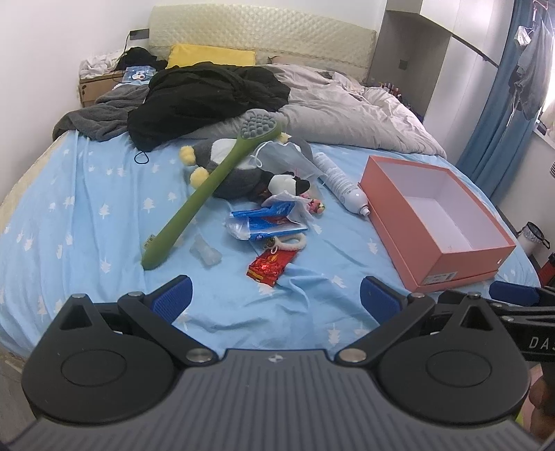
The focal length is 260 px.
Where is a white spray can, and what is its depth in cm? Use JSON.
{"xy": [347, 191], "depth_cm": 61.0}
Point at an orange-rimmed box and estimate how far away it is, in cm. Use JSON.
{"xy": [440, 213], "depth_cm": 67.8}
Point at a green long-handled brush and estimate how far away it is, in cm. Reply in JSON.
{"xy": [259, 129], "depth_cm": 56.2}
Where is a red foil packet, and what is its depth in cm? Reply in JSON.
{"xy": [269, 265], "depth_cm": 44.3}
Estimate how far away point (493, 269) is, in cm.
46.0
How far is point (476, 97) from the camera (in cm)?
167.1
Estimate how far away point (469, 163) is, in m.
2.065
